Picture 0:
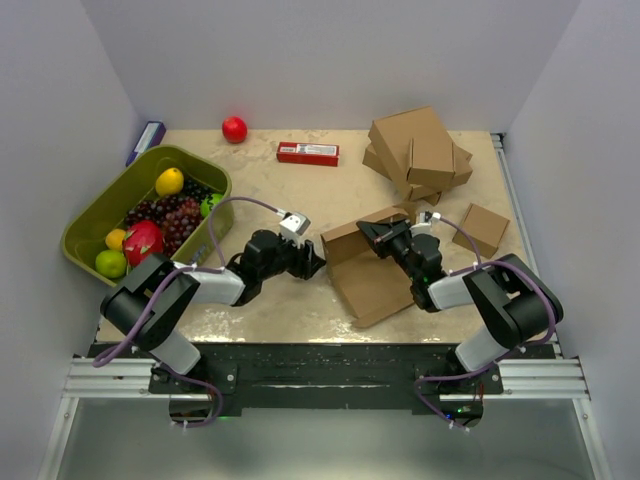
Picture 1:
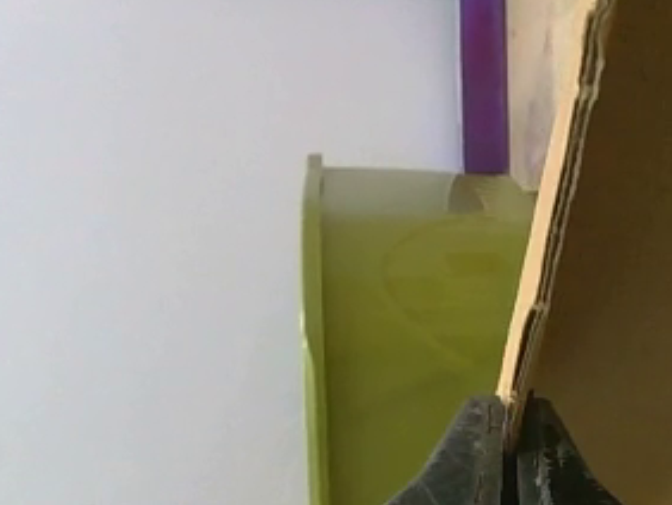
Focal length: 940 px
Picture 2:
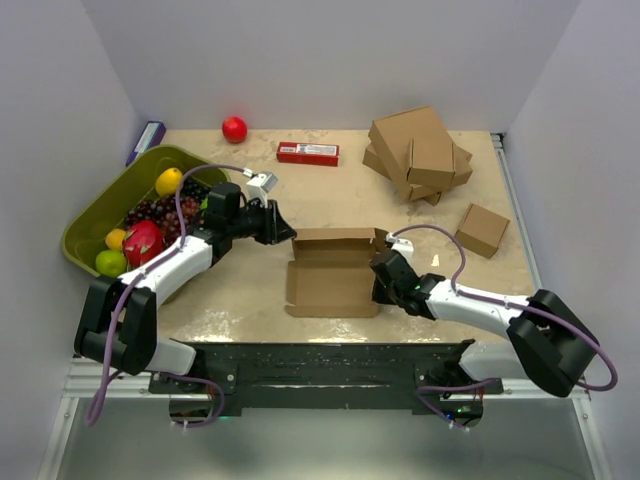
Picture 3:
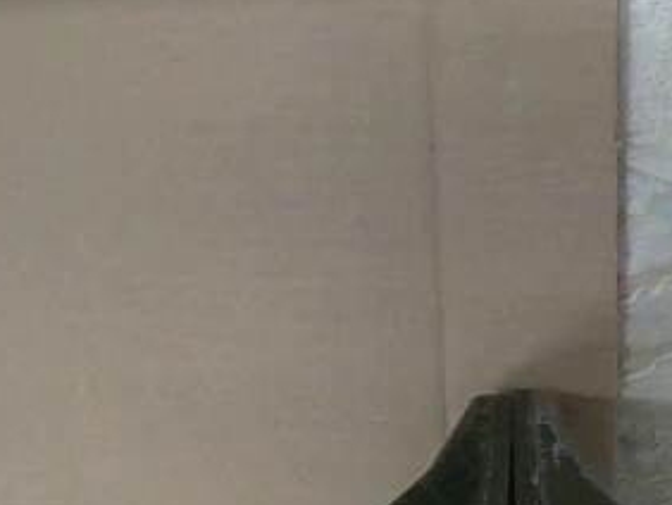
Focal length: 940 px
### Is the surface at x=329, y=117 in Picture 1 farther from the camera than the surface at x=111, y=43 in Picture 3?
yes

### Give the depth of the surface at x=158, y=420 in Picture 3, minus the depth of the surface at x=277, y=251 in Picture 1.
-67.4 cm

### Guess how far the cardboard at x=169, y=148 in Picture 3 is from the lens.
16.5 cm

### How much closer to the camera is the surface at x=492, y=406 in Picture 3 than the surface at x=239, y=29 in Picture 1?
75.8 cm

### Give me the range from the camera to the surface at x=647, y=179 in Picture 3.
13.3 cm

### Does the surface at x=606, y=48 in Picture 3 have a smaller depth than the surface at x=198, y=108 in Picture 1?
yes

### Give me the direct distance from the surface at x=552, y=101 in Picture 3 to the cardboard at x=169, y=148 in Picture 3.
6.5 cm

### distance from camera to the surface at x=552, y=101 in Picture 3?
13.7 cm

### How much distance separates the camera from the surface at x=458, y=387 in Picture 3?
15.2 cm

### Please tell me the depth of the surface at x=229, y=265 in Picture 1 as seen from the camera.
84.9 cm

